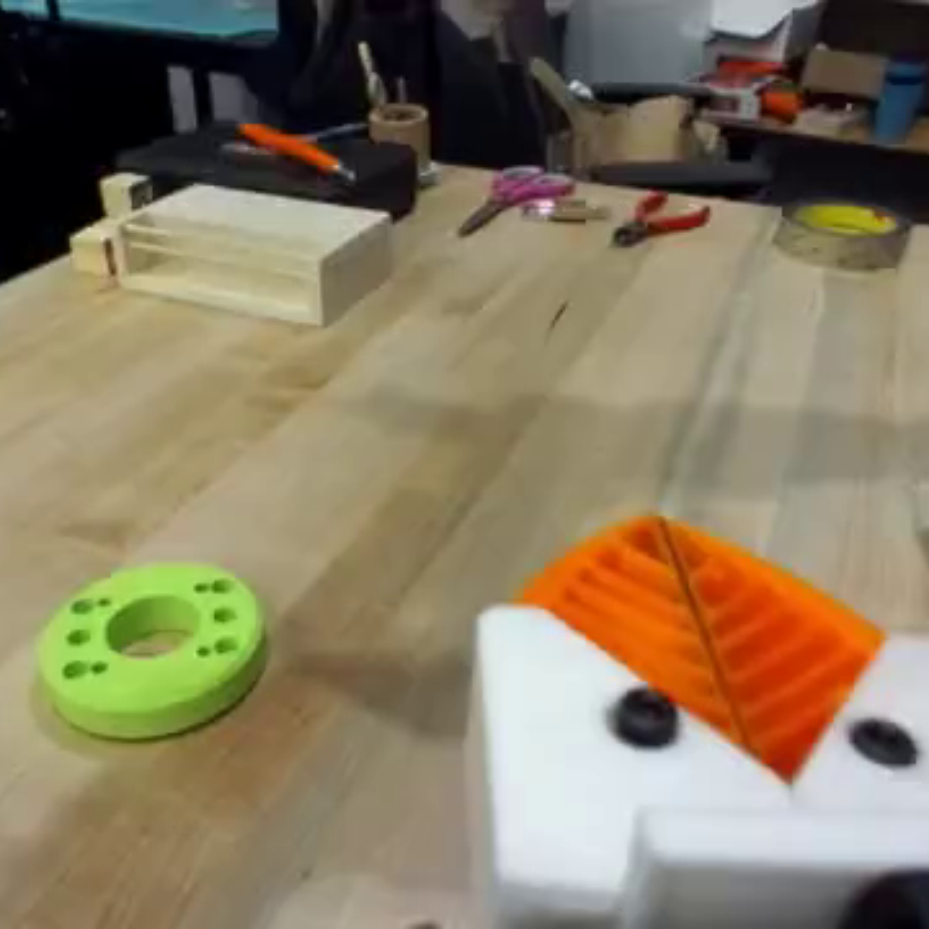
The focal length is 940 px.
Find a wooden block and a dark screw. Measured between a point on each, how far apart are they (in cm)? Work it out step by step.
Wooden block: pixel (230, 249), depth ~ 70.3 cm
Dark screw: pixel (643, 710), depth ~ 11.4 cm
Difference in the image plane ~ 26.5 cm
Depth difference = 70.3 - 11.4 = 58.9 cm
Straight-line distance = sqrt(difference in the image plane**2 + depth difference**2) = sqrt(26.5**2 + 58.9**2) = 64.6 cm
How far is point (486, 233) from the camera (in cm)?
85.2
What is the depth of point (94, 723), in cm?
35.5
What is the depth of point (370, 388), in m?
0.600
